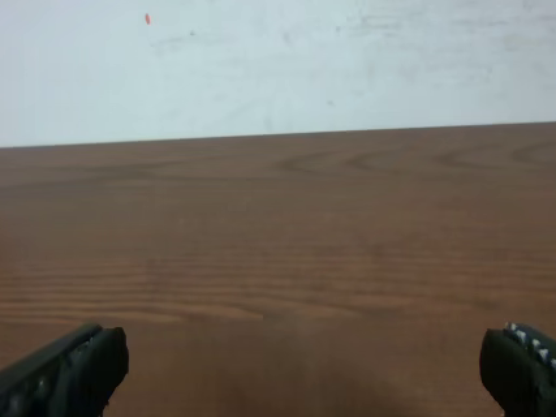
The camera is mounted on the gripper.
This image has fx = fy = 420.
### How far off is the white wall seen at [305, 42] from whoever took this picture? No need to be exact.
The camera is separated from the white wall seen at [305, 42] by 55 centimetres.

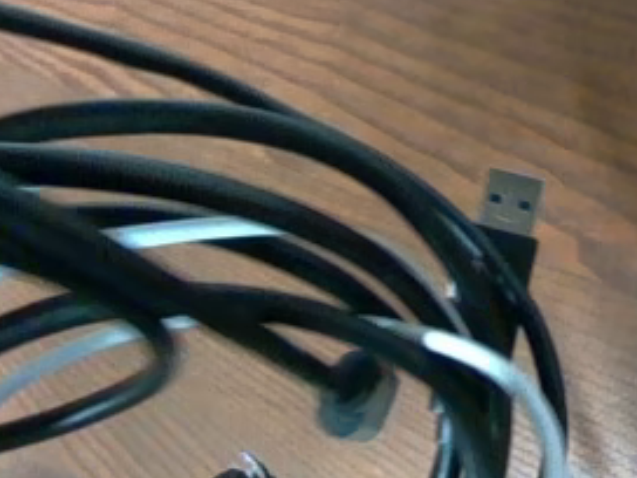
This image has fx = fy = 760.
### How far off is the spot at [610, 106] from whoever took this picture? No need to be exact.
The camera is separated from the spot at [610, 106] by 25 centimetres.

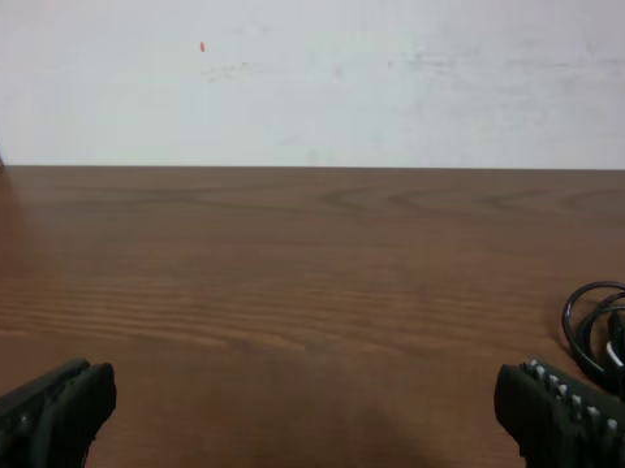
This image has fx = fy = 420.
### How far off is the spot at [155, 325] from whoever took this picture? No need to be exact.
The camera is separated from the spot at [155, 325] by 35 centimetres.

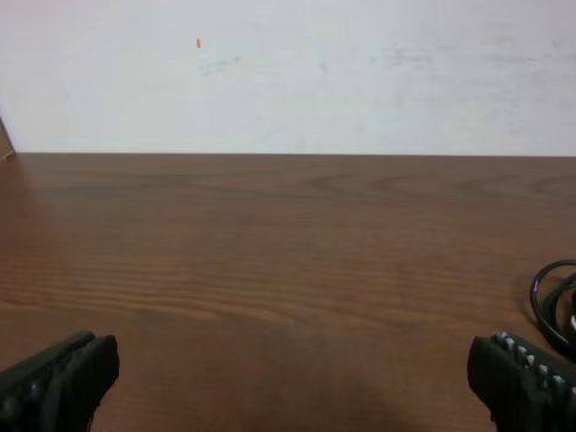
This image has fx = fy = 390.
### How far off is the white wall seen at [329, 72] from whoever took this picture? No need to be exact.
The camera is separated from the white wall seen at [329, 72] by 56 centimetres.

